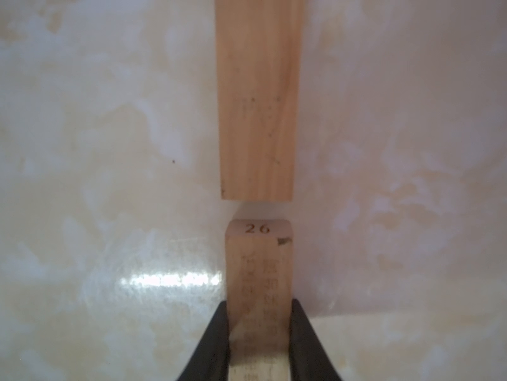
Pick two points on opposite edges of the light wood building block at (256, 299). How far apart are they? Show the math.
True size ≈ 2.4 cm
Endpoints: (226, 300), (292, 299)
Size in the image = √((292 - 226)² + (300 - 299)²) = 66 px
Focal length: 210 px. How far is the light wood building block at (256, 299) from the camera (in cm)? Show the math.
Distance from the camera = focal length × true size / size in the image = 210 × 2.4 / 66 = 7.6 cm
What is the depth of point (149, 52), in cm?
7.3
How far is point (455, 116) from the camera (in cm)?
7.4
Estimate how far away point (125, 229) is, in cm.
9.0
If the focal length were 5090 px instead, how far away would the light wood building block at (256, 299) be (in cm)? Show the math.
Distance from the camera = focal length × true size / size in the image = 5090 × 2.4 / 66 = 185.1 cm
